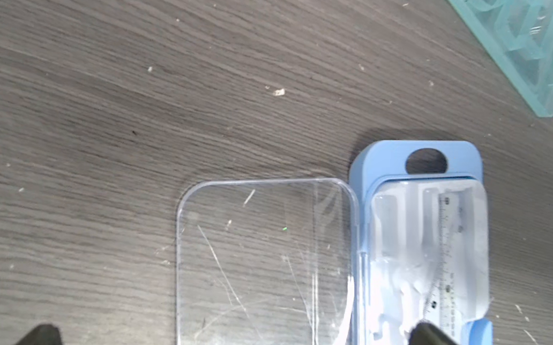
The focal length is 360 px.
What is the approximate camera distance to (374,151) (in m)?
0.221

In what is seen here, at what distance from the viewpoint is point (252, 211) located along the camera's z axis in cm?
19.4

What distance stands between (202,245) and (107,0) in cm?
12.0

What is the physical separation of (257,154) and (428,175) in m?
0.111

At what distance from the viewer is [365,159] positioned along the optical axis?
21.9 centimetres

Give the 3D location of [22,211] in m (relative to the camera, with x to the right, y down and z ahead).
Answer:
(-0.107, 0.016, 0.138)

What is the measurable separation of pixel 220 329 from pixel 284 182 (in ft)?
0.260

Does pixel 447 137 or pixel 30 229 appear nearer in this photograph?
pixel 30 229

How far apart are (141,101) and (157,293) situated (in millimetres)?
87

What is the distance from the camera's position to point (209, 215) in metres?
0.182

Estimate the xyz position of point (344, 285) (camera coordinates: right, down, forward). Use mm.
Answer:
(38, 62, 228)

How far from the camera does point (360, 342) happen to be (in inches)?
8.83

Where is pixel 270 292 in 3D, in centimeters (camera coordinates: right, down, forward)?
(-0.5, 6.1, 20.2)

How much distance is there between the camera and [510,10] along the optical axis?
0.306 metres

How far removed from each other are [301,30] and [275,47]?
21mm

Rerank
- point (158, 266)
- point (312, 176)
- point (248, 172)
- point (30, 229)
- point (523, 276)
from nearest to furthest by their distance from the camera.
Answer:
point (30, 229)
point (158, 266)
point (248, 172)
point (312, 176)
point (523, 276)

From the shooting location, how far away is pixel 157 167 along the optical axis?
0.167 metres

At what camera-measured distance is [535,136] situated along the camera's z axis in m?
0.326

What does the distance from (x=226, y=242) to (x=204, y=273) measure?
0.018 metres

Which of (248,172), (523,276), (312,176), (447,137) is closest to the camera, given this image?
(248,172)

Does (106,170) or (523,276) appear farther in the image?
(523,276)

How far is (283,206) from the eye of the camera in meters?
0.204

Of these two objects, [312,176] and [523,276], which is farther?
[523,276]
